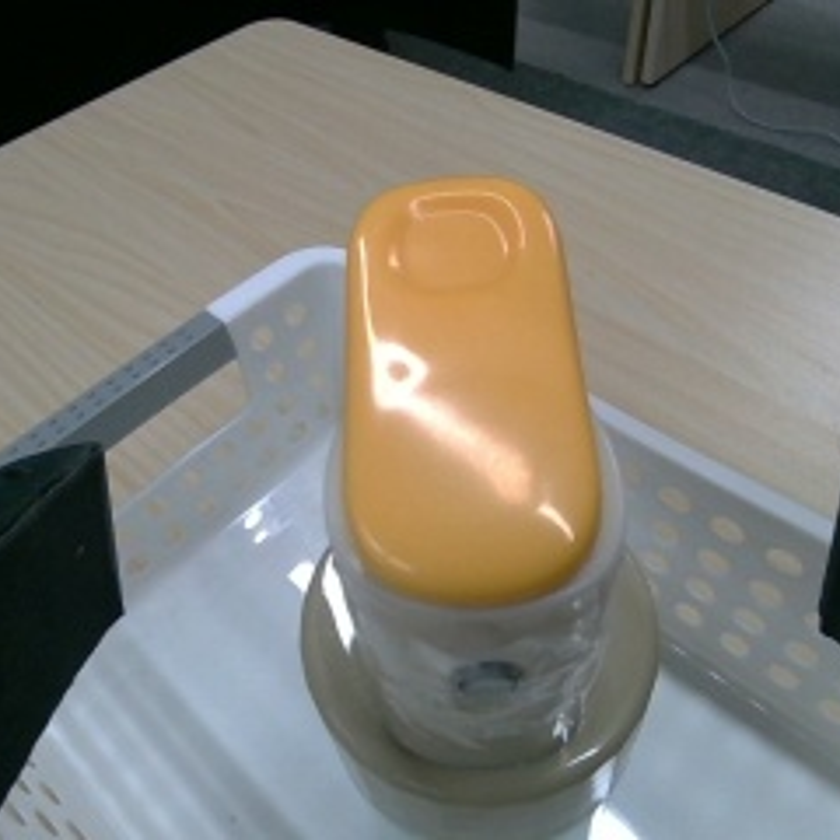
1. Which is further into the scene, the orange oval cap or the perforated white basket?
the perforated white basket
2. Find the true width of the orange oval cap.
about 2.5 cm
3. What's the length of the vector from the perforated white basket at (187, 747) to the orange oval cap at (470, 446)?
about 18.5 cm
